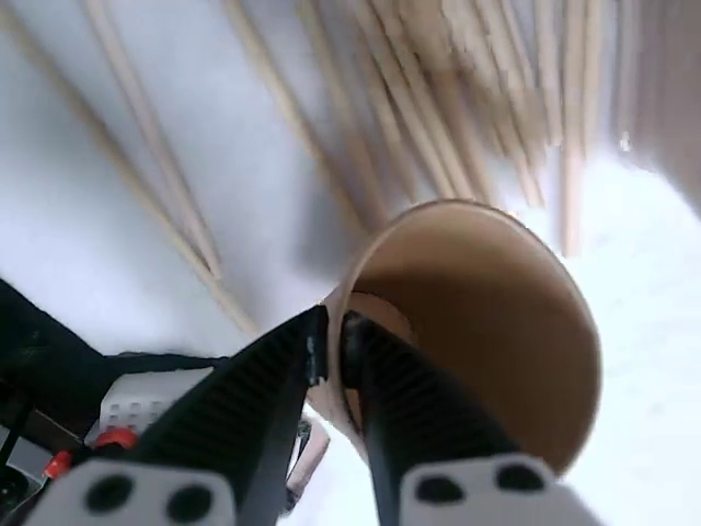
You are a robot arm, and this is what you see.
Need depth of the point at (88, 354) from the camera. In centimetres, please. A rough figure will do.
It's roughly 23 cm from the lens.
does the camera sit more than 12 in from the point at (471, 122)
nope
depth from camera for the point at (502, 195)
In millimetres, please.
The point at (502, 195) sits about 177 mm away.
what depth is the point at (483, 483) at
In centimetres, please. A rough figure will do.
Close to 8 cm.
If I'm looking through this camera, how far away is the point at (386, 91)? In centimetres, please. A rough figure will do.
Roughly 16 cm from the viewpoint.
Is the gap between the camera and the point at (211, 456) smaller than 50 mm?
nope
